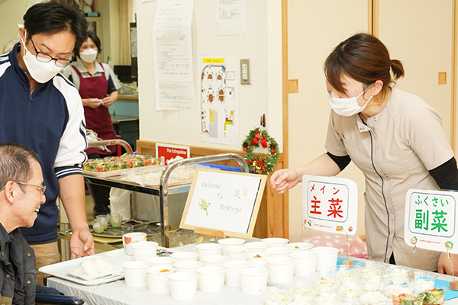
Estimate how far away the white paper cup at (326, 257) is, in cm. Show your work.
Edge pixels: (310, 250), (339, 250)
Physical size ~ 11.1 cm
Size in pixels = 339 - 310 = 29 px
Focal length ~ 600 px
Distance from the camera = focal length * physical size / size in pixels = 600 * 11.1 / 29 = 229.7 cm
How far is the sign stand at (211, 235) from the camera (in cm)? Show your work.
Edge pixels: (196, 242), (228, 236)
Physical size ~ 15.0 cm
Size in pixels = sqrt((228 - 196)**2 + (242 - 236)**2) = 33 px
Distance from the camera = focal length * physical size / size in pixels = 600 * 15.0 / 33 = 272.7 cm
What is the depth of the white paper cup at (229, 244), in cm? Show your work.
Edge pixels: (221, 250), (245, 241)
Physical size ~ 10.9 cm
Size in pixels = sqrt((245 - 221)**2 + (250 - 241)**2) = 26 px
Distance from the camera = focal length * physical size / size in pixels = 600 * 10.9 / 26 = 251.5 cm
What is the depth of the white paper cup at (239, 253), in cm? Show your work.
Edge pixels: (226, 252), (252, 252)
Physical size ~ 10.7 cm
Size in pixels = 252 - 226 = 26 px
Distance from the camera = focal length * physical size / size in pixels = 600 * 10.7 / 26 = 246.9 cm
